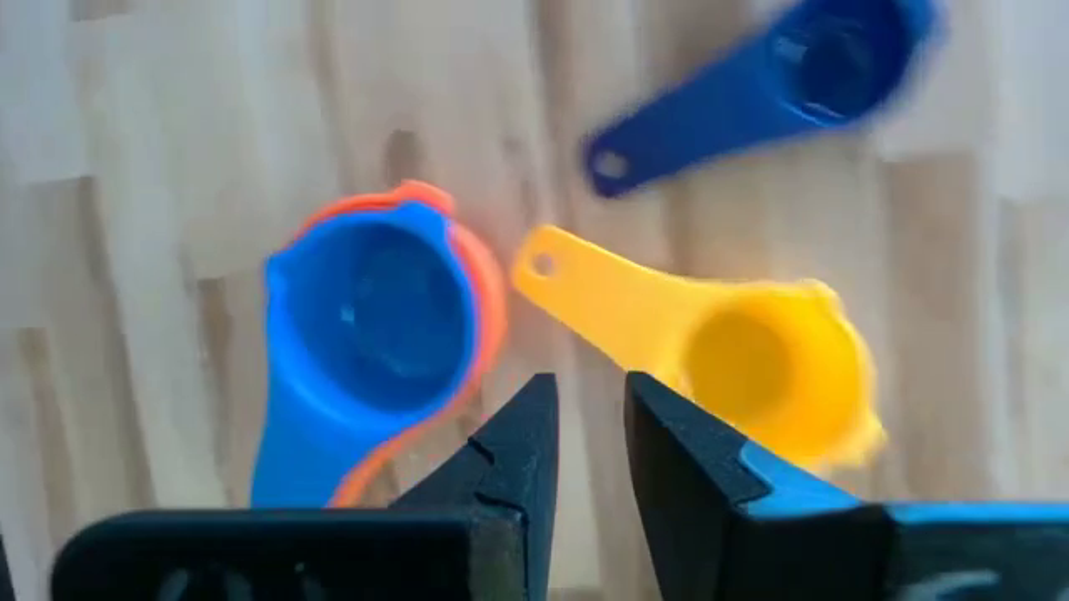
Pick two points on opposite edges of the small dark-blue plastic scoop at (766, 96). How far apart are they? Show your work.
Actual span ≈ 4.0 cm
Edges: (748, 36), (779, 140)
Span in pixels = √((779 − 748)² + (140 − 36)²) = 109 px
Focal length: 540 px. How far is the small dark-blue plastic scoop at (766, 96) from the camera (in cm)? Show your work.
Distance = focal length × actual span ÷ span in pixels = 540 × 4.0 ÷ 109 = 19.8 cm
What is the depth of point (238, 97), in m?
0.247
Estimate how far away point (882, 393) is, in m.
0.226
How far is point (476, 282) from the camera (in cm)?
19.4
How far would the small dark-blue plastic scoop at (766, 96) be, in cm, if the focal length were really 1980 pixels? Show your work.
Distance = focal length × actual span ÷ span in pixels = 1980 × 4.0 ÷ 109 = 72.7 cm
